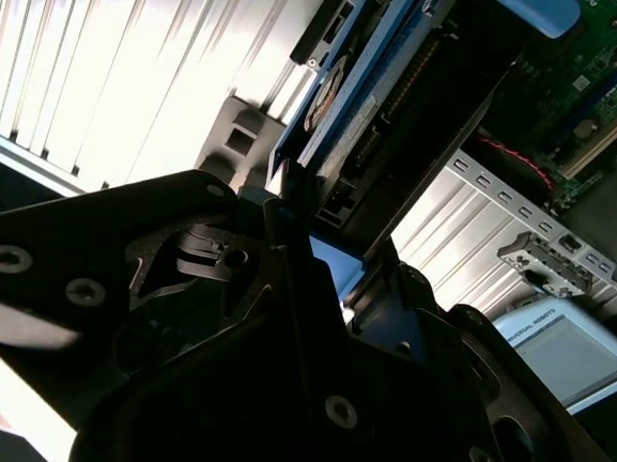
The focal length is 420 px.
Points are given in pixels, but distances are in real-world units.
Euclidean distance point (449, 364) to point (118, 57) = 48 centimetres
point (449, 364) distance to camera = 9 centimetres
point (210, 272)/point (118, 57) farther from lens = point (118, 57)
